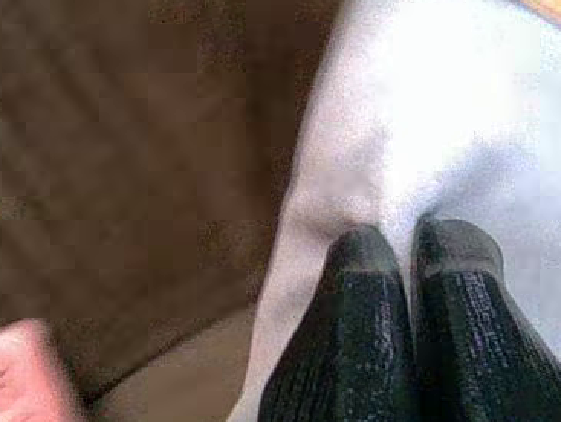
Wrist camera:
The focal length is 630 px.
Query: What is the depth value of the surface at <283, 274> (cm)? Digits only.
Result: 12.4
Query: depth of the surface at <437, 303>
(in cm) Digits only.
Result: 7.2
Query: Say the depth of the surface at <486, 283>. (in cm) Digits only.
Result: 7.3
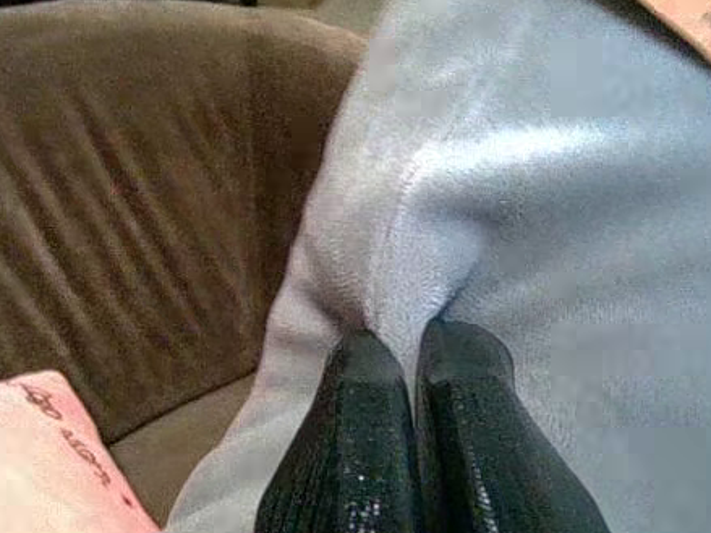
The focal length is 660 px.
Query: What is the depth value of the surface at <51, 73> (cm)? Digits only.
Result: 57.4
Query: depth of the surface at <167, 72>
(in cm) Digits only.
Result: 60.6
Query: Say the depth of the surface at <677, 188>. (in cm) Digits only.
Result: 10.2
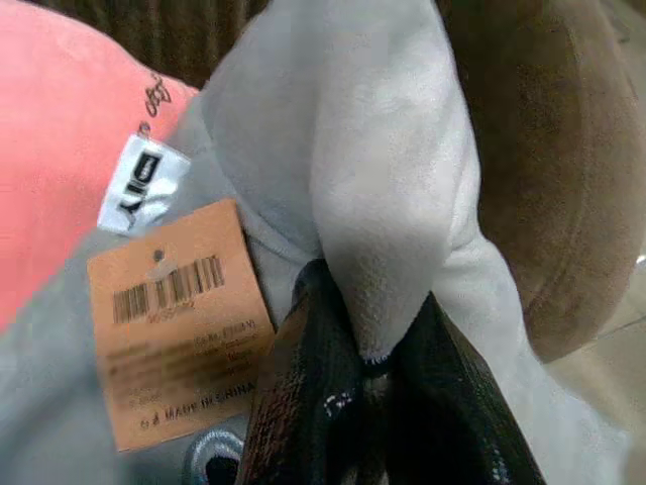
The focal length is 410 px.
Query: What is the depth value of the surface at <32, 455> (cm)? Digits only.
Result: 10.6
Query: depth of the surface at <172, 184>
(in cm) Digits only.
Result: 12.5
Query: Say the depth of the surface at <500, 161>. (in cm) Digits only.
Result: 38.6
